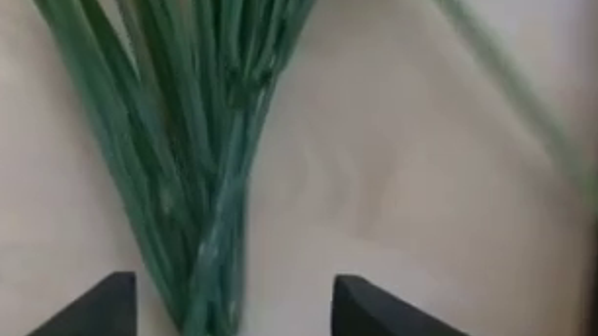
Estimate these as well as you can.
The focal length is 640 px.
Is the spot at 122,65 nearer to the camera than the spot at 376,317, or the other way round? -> The spot at 376,317
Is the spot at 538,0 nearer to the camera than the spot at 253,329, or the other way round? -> The spot at 253,329
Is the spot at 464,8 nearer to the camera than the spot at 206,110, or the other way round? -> The spot at 206,110
